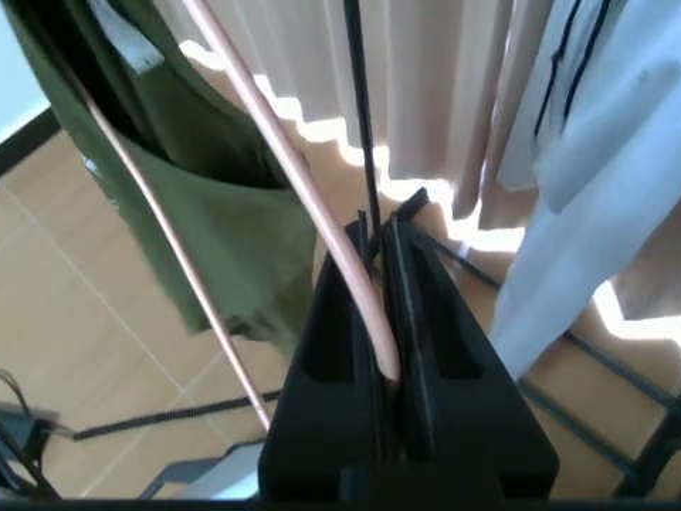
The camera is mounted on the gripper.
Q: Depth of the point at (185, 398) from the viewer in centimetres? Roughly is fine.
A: 109 cm
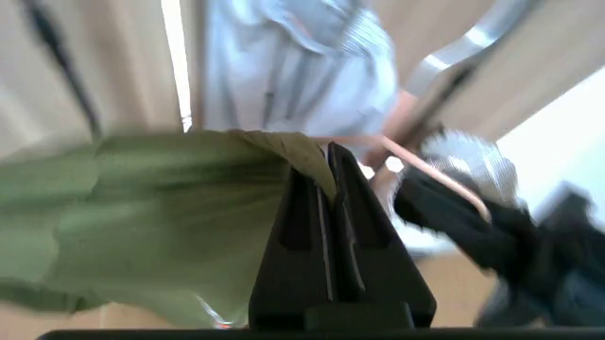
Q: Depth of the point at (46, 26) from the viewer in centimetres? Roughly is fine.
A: 44 cm
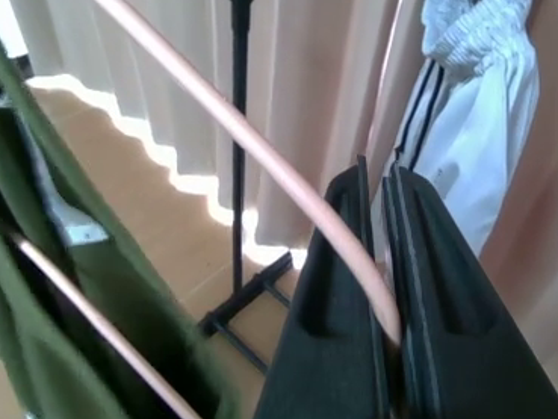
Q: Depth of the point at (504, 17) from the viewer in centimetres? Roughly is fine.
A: 30 cm
